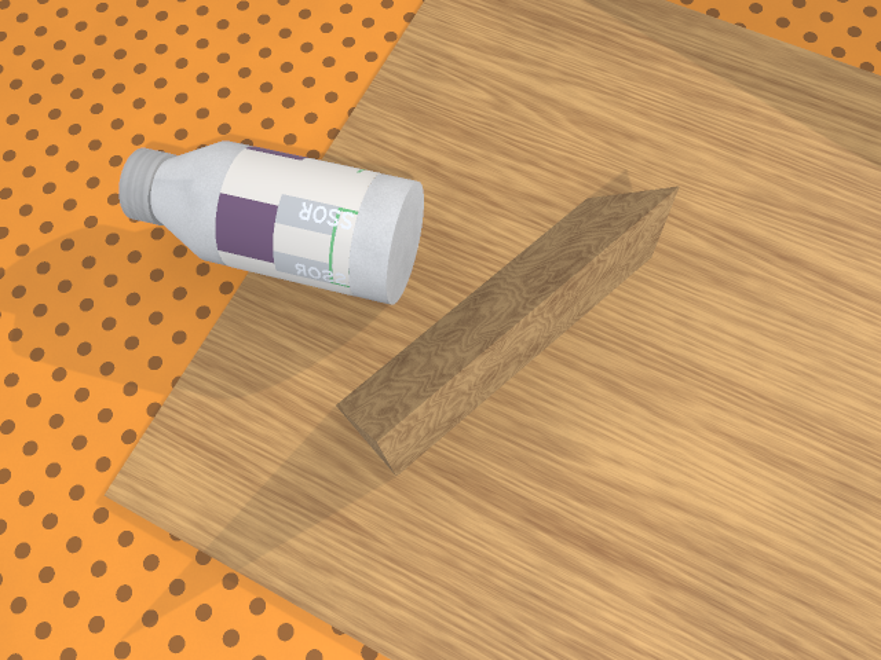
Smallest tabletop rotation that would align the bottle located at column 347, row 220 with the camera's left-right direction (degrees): 16°
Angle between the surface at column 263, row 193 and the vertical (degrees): 81°
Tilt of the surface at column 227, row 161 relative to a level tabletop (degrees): 16°
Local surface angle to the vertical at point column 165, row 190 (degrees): 53°
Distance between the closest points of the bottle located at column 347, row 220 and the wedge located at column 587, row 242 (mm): 17 mm
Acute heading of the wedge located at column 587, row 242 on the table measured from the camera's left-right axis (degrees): 41°
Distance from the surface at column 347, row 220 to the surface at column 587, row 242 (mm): 89 mm
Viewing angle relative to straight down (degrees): 21°
